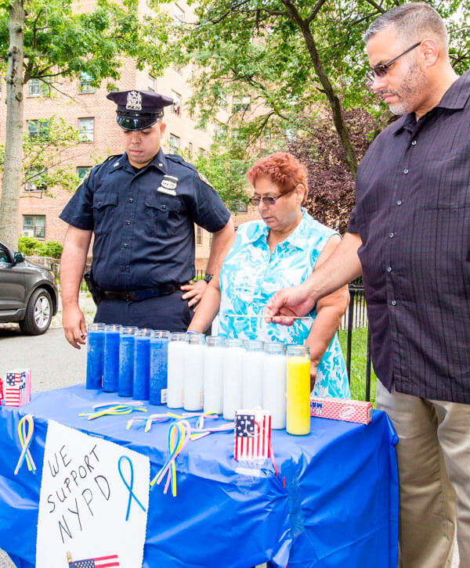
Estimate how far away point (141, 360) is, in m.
1.940
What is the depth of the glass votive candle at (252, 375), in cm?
165.1
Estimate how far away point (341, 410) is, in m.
1.734
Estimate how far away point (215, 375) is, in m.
1.759
